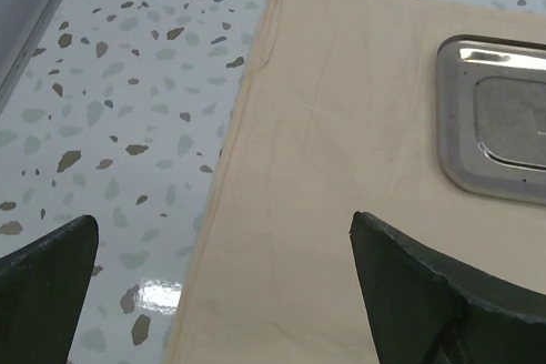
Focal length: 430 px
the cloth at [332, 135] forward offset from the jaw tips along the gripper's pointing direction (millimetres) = 175
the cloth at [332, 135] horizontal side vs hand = right
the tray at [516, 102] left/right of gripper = right
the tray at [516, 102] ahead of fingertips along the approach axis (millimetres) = 205
